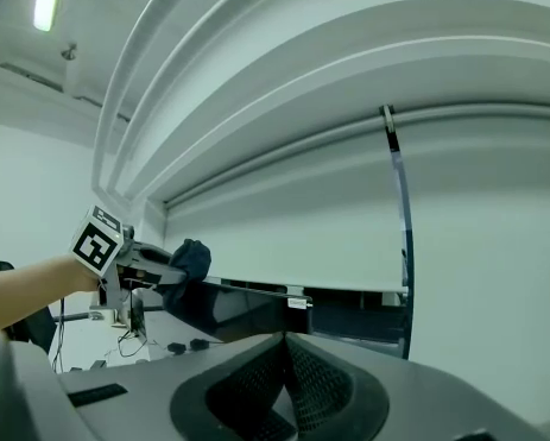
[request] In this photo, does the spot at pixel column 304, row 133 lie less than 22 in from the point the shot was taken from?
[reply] nope
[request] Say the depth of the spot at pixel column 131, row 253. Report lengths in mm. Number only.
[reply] 251
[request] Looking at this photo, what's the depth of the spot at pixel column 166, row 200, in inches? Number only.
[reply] 60.2
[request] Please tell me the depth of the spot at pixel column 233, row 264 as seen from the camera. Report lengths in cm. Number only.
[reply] 88.2
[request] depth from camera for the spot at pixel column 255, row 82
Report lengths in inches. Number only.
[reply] 28.0
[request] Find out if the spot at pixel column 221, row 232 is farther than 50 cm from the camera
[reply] yep
